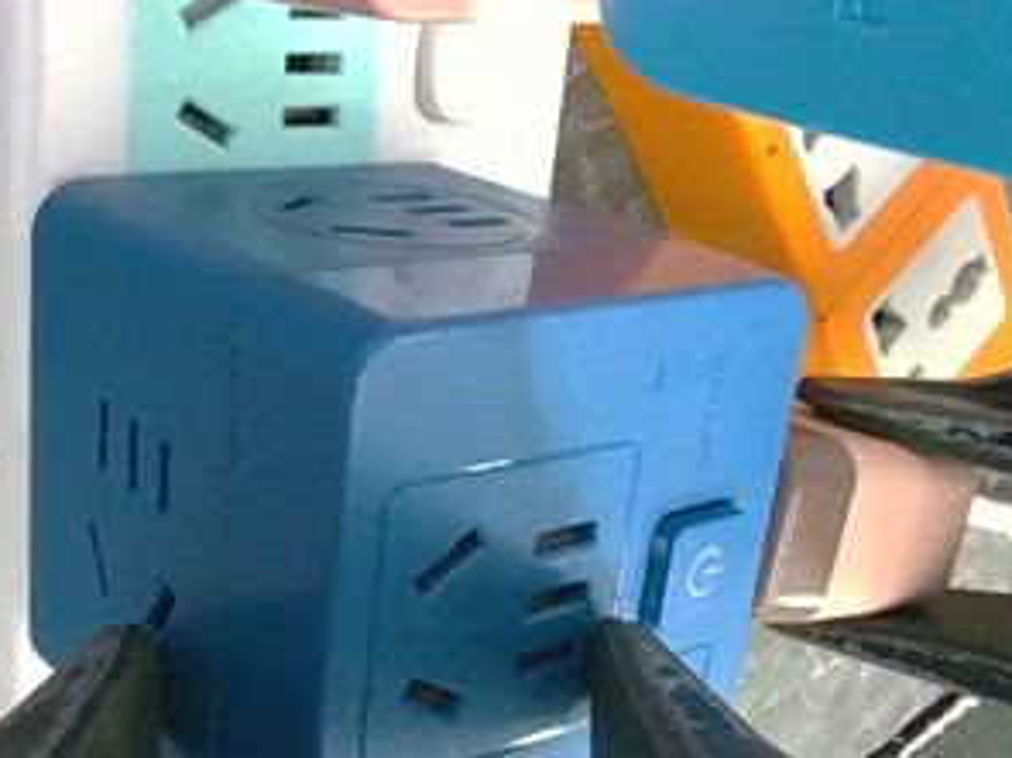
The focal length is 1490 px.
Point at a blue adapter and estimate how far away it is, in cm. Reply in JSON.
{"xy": [413, 392], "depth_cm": 12.1}
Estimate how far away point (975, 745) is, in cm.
41.5
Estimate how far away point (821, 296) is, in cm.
24.9
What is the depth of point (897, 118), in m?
0.092
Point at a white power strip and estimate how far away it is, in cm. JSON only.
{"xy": [29, 5], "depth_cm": 15.3}
